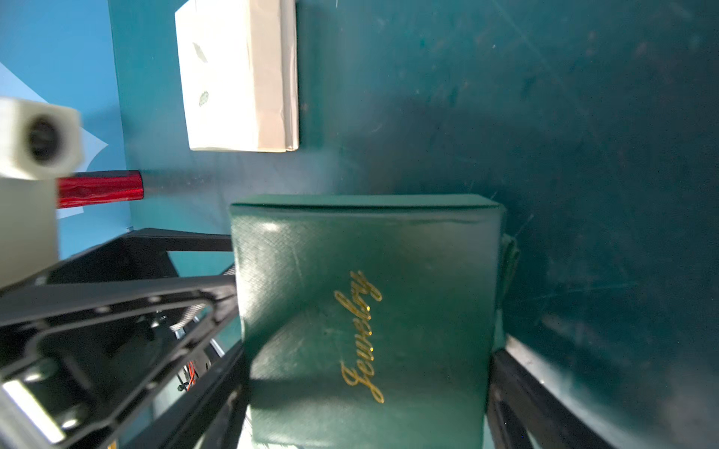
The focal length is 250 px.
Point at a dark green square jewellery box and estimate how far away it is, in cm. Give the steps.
Pixel: (368, 278)
Edge pixels: (243, 321), (495, 321)
Apparent span = 495 - 243 = 252 px
Actual span ≈ 7.6 cm
Distance = focal length * actual span / apparent span = 250 * 7.6 / 252 = 7.5 cm
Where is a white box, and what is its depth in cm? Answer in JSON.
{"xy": [236, 36], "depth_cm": 13.5}
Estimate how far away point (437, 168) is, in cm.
11.4
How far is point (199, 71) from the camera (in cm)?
16.4
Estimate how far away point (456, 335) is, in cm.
7.5
